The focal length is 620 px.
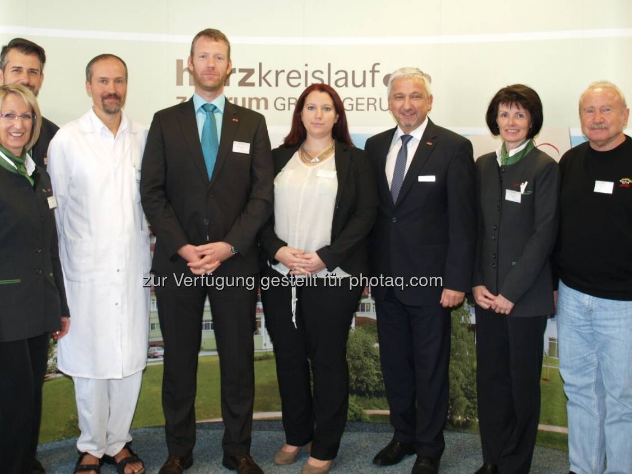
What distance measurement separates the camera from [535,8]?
12.3ft

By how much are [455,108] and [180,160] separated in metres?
1.78

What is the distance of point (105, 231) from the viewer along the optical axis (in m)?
3.06

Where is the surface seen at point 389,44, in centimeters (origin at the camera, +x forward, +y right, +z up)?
(391, 46, 120)

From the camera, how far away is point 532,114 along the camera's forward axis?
118 inches

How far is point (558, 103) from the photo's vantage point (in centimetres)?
373

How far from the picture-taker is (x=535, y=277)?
2962 mm

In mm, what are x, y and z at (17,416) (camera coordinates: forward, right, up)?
(2479, -1201, -722)

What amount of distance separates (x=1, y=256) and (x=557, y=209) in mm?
2446

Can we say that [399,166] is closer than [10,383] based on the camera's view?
No

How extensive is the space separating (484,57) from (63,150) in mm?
2488

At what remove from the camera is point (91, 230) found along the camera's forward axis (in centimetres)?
305

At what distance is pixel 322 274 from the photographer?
3127mm

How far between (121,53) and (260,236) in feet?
5.17

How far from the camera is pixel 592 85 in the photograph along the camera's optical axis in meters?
2.96

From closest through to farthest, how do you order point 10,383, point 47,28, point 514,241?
point 10,383 < point 514,241 < point 47,28

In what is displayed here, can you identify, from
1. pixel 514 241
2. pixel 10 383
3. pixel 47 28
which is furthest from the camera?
pixel 47 28

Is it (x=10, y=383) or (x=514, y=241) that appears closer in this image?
(x=10, y=383)

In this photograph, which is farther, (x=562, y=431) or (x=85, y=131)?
(x=562, y=431)

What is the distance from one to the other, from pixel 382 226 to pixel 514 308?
76 cm

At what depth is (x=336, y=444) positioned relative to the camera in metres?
3.28

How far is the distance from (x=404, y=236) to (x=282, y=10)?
172cm

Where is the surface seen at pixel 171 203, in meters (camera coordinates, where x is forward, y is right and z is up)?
(3.10, -0.72, 0.17)
